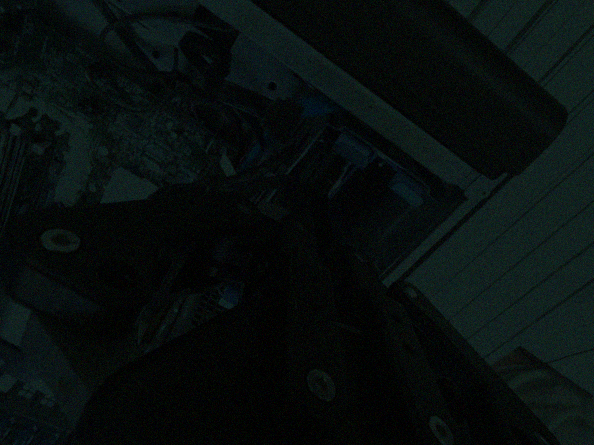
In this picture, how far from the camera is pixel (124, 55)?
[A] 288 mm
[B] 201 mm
A
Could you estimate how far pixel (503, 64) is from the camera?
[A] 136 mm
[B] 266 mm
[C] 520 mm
A
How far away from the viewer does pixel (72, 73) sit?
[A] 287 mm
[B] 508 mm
A
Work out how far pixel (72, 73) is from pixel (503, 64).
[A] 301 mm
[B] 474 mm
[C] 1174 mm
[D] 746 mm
A
